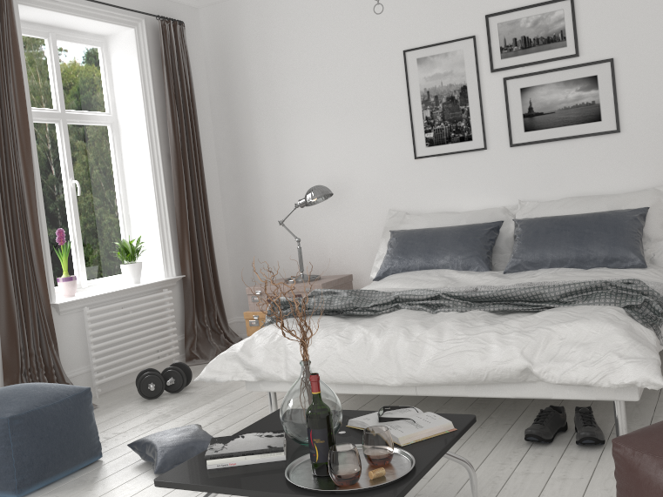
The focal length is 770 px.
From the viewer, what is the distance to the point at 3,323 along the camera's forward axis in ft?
14.8

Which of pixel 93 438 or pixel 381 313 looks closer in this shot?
pixel 93 438

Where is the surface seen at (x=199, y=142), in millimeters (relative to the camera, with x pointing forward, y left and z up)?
(6240, 1079, 865)

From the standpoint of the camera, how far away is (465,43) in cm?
554

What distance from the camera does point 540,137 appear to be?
538 cm

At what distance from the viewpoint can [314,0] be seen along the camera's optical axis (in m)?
6.05

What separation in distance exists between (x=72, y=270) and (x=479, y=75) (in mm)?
3244

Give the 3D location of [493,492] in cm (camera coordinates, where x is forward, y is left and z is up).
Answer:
(287, -59, -89)

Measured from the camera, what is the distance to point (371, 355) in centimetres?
355

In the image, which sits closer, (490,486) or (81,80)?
(490,486)

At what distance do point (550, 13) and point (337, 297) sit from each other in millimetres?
2594

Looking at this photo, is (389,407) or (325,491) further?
(389,407)

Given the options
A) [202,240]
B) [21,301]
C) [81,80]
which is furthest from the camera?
[202,240]

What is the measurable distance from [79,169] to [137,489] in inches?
121

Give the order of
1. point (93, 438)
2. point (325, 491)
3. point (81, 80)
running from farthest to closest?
point (81, 80) → point (93, 438) → point (325, 491)

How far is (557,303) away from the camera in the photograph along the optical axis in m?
3.58

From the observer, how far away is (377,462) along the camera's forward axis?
7.66 ft

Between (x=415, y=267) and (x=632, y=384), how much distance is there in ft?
7.62

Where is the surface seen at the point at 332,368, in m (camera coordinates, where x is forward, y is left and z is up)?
(3.60, 0.00, -0.56)

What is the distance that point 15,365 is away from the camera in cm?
451

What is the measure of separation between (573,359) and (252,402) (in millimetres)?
2068

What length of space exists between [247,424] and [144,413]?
82 centimetres

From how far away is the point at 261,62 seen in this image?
6.32 meters
